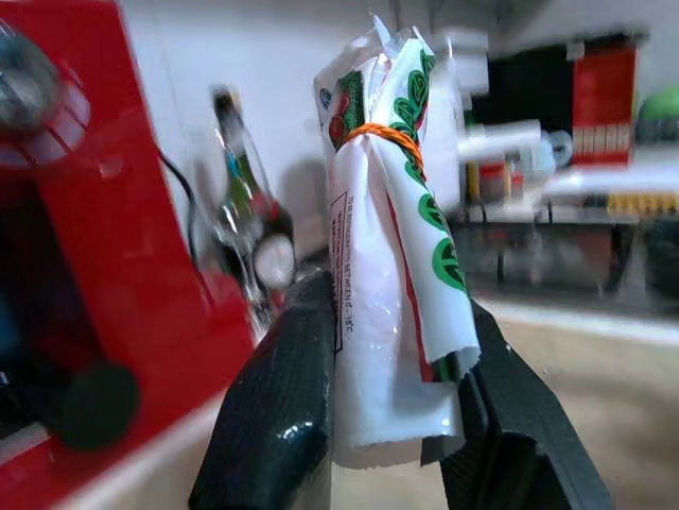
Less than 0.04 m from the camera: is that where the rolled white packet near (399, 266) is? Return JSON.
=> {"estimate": false}
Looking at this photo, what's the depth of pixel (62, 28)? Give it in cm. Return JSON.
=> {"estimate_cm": 22.2}
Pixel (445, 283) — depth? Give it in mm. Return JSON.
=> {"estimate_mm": 67}
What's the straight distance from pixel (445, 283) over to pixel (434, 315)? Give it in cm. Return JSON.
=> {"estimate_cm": 0.5}
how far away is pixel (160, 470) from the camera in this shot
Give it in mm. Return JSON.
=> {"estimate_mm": 266}
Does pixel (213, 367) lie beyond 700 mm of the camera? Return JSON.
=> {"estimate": false}
